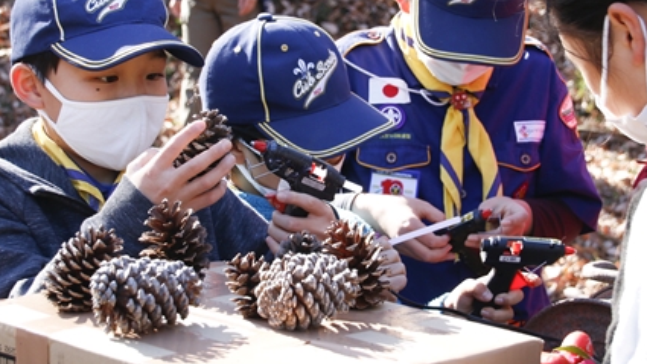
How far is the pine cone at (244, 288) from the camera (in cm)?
177.3
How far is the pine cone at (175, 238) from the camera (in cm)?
193.6
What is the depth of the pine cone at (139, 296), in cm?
163.4
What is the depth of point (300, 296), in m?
1.672
